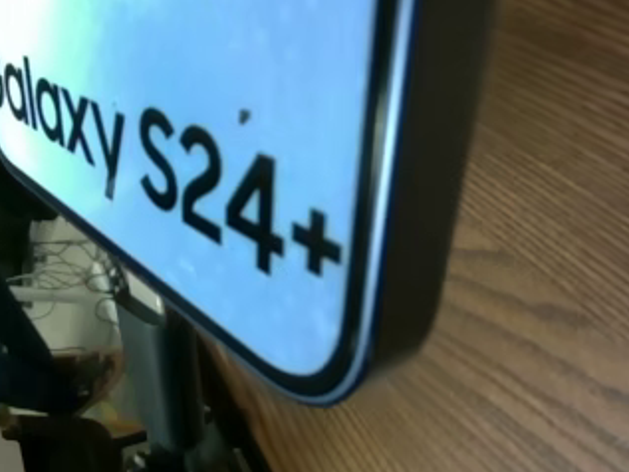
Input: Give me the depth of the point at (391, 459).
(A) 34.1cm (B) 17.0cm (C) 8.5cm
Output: A
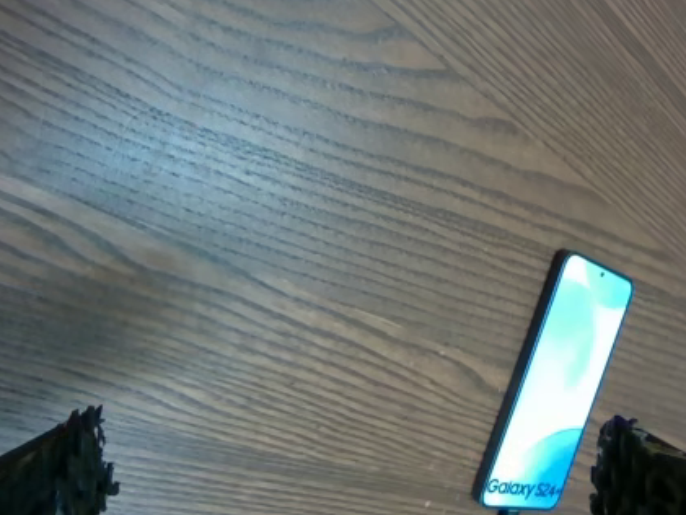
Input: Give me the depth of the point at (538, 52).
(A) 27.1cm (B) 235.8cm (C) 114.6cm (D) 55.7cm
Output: A
